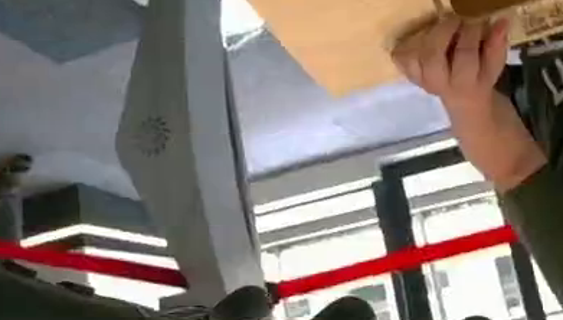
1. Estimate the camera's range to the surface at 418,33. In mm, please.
Looks like 614 mm.
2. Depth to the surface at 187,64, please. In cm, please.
143.1 cm or so.
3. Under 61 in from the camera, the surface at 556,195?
yes
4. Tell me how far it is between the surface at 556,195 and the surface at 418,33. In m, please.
~0.371 m
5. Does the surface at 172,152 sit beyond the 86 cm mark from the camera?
yes
